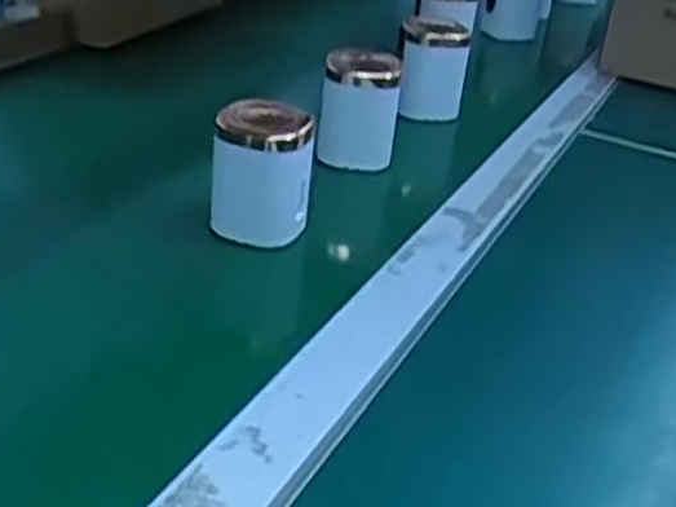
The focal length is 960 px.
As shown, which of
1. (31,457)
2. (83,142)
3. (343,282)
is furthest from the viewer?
(83,142)

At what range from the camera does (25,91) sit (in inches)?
32.17

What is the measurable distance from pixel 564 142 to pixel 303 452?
469 mm

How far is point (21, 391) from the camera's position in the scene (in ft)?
2.515

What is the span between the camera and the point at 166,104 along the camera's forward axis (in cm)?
89.4

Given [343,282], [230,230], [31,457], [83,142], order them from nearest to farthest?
1. [230,230]
2. [343,282]
3. [31,457]
4. [83,142]

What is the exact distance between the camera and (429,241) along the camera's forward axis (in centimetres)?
60.6

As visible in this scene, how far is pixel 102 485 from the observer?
0.778 metres

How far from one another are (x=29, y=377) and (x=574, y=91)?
1.840ft

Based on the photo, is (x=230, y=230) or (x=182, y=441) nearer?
(x=230, y=230)

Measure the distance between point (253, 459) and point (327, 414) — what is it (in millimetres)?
49

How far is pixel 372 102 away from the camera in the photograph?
682 millimetres

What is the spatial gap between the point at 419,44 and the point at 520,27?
0.363 meters

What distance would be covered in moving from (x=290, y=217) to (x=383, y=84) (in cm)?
16.4

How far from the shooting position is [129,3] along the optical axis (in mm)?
843

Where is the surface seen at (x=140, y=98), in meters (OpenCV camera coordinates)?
(-0.183, -0.143, 0.886)

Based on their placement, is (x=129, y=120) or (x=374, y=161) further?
(x=129, y=120)

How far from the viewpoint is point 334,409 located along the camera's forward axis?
445 millimetres

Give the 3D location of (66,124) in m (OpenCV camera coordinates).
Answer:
(-0.244, -0.115, 0.862)

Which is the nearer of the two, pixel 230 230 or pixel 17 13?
pixel 230 230

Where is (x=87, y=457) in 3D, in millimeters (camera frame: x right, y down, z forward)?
(-201, 163, 771)

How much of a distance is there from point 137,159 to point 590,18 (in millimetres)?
739

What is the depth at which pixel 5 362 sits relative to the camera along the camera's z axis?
0.763 m
